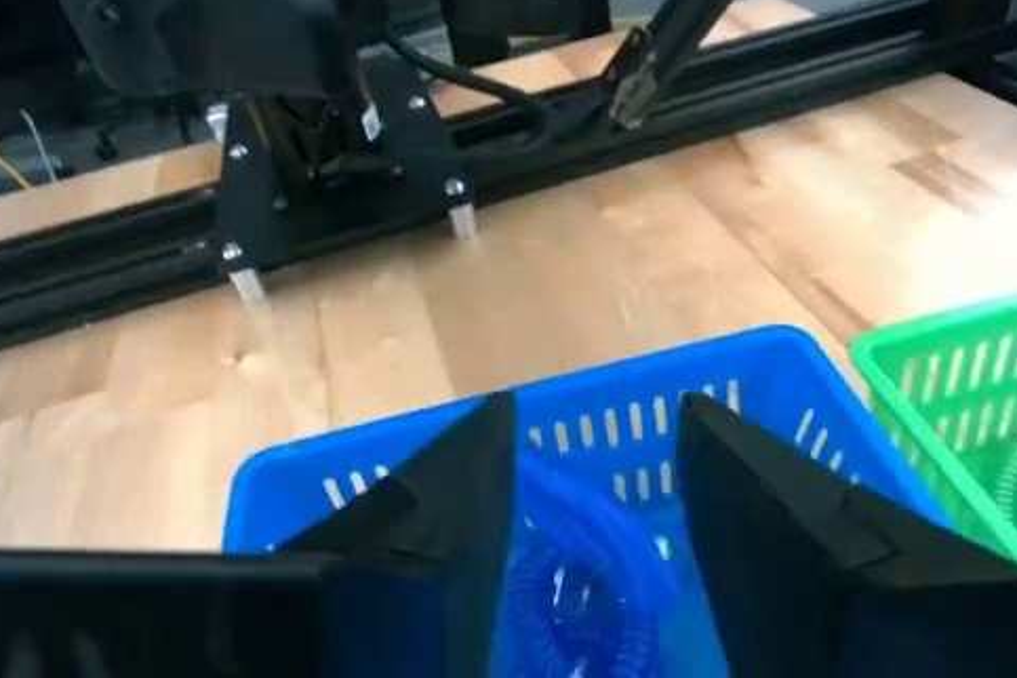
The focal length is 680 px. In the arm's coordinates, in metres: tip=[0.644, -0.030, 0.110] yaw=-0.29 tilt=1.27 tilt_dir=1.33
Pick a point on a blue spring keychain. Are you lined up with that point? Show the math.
Blue spring keychain: at (567, 565)
Spot straight below the gripper: (630, 663)
Error right in the picture ~ -0.014 m
Error up in the picture ~ 0.029 m
Picture right, in the arm's axes = (cos(yaw), sin(yaw)) = (cos(-0.29), sin(-0.29)) = (0.958, -0.286)
Picture up, in the arm's axes = (-sin(yaw), cos(yaw)) = (0.286, 0.958)
Move = error right * picture right + error up * picture up = -0.014 * (0.958, -0.286) + 0.029 * (0.286, 0.958) = (-0.005, 0.032) m
Target = tip + move = (0.644, -0.030) + (-0.005, 0.032) = (0.639, 0.002) m
Length of the move = sqrt((-0.005)**2 + 0.032**2) = 0.032 m
Lined up (within 0.02 m)? 0.032 >= 0.02, so no
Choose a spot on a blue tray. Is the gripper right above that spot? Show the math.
Blue tray: at (306, 489)
Spot straight below the gripper: (630, 663)
Error right in the picture ~ -0.079 m
Error up in the picture ~ 0.036 m
Picture right, in the arm's axes = (cos(yaw), sin(yaw)) = (cos(-0.29), sin(-0.29)) = (0.958, -0.286)
Picture up, in the arm's axes = (-sin(yaw), cos(yaw)) = (0.286, 0.958)
Move = error right * picture right + error up * picture up = -0.079 * (0.958, -0.286) + 0.036 * (0.286, 0.958) = (-0.065, 0.057) m
Target = tip + move = (0.644, -0.030) + (-0.065, 0.057) = (0.579, 0.027) m
Length of the move = sqrt((-0.065)**2 + 0.057**2) = 0.086 m
Lined up (within 0.02 m)? 0.086 >= 0.02, so no
